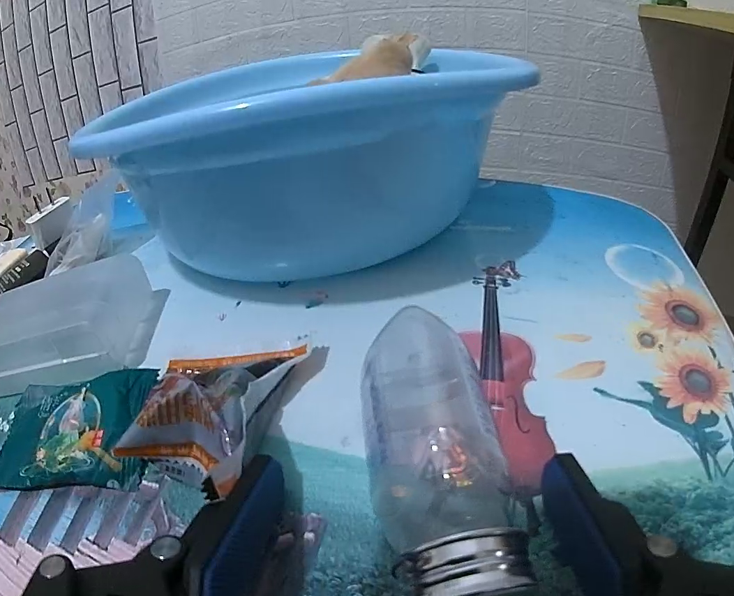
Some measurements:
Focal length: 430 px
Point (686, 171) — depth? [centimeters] 63.2
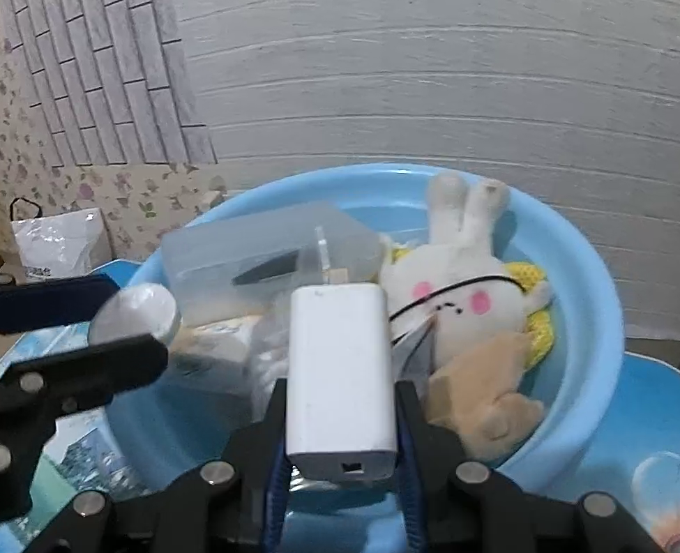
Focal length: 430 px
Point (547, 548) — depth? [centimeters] 6.2
